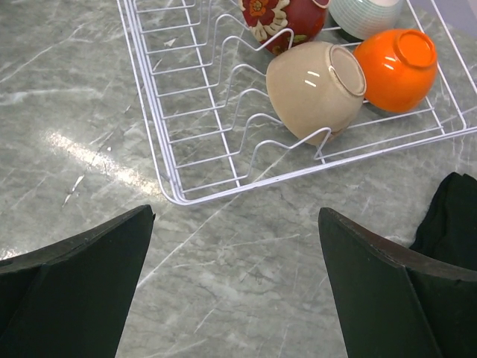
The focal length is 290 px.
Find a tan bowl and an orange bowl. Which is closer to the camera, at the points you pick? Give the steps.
Tan bowl: pixel (315, 80), depth ≈ 28.1 cm
Orange bowl: pixel (396, 59), depth ≈ 35.3 cm
Comparison: 28.1 < 35.3
Closer to the camera: tan bowl
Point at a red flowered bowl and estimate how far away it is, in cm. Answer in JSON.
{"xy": [267, 16], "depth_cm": 31.4}
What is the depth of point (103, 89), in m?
0.36
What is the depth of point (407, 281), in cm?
6.7
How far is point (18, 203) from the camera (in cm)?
31.0
